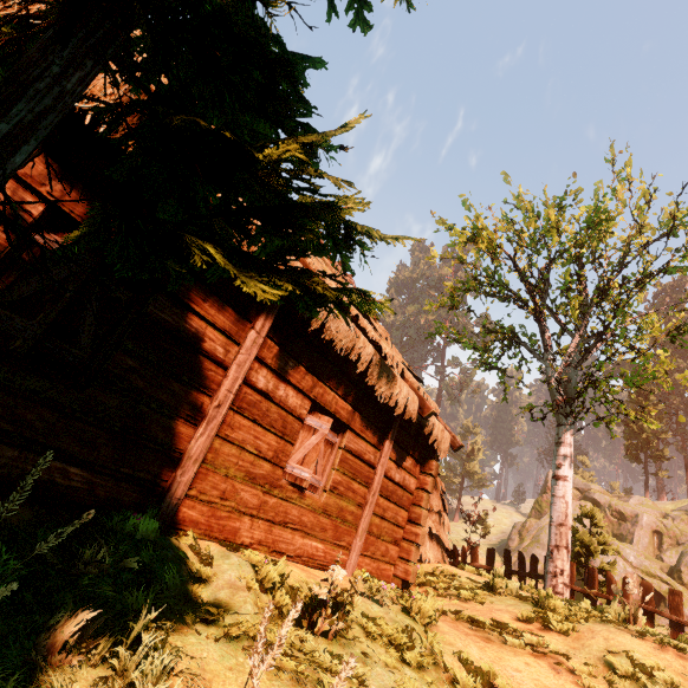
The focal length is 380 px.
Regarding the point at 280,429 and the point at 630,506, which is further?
the point at 630,506

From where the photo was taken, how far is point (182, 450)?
4320 mm

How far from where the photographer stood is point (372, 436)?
24.1 feet

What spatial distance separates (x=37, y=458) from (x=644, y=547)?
44.5 meters

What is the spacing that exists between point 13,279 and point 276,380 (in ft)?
9.95

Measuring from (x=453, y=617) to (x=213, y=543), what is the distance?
4163 millimetres

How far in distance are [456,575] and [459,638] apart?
464 centimetres

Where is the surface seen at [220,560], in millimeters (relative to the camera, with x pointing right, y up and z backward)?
(-1349, -2368, -4158)

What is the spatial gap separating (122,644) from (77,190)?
11.8 feet

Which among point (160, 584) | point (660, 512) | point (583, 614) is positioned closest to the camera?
point (160, 584)

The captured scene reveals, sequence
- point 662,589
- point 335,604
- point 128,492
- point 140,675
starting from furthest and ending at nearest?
point 662,589, point 335,604, point 128,492, point 140,675

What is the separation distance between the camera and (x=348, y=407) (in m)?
6.68

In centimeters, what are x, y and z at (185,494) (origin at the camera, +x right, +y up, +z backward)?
(-179, -169, -428)

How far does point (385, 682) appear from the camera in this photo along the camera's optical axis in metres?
3.46

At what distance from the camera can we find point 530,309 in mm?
13844

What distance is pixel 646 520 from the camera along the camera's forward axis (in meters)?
34.3

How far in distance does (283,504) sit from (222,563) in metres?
1.47

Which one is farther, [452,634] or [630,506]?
[630,506]

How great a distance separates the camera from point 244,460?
4.99 meters

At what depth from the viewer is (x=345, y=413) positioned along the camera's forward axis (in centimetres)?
663

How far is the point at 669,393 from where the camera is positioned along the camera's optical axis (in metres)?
56.6

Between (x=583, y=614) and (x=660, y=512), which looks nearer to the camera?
(x=583, y=614)

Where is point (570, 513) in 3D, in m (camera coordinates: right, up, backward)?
(7.03, -5.28, -11.74)
